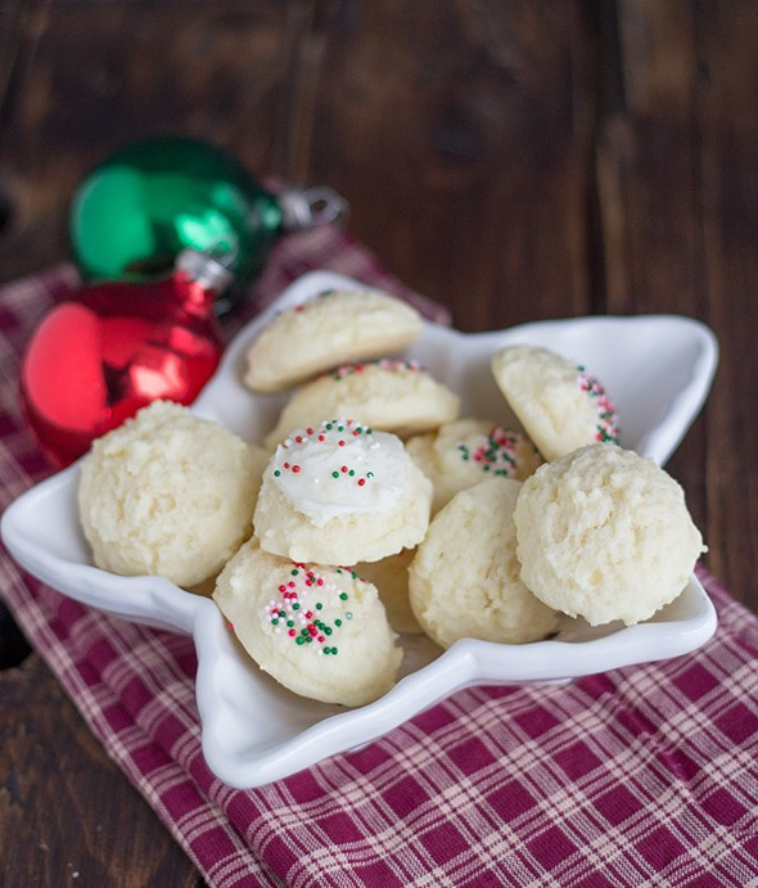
Looking at this photo, what's the depth of the red christmas ornament at pixel (121,354)?
A) 19.3 in
B) 53.8 in
C) 32.2 in
D) 89.7 in
=> A
How far off is the round pale cookie at pixel (371,399) from whoever took this picture?
A) 73.1 in
B) 36.0 in
C) 8.7 in
D) 17.7 in
=> D
depth of the spot at pixel (587,54)
A) 6.1 in
B) 12.7 in
C) 26.5 in
=> C
